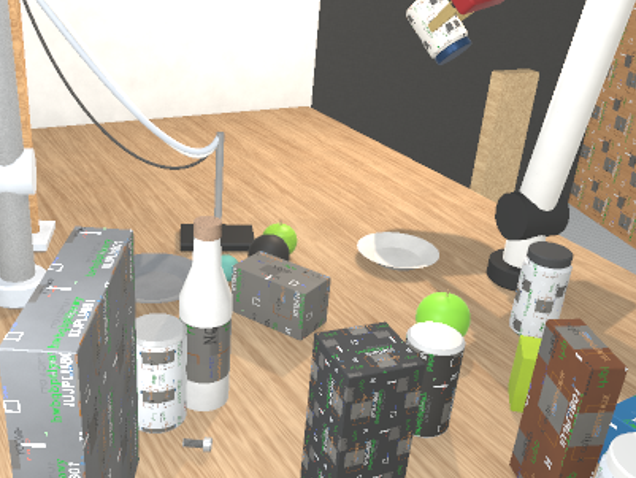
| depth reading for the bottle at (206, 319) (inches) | 32.3 |
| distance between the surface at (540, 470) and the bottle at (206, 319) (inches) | 15.1 |
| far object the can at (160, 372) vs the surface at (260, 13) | surface at (260, 13) |
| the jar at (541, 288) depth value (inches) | 41.1 |
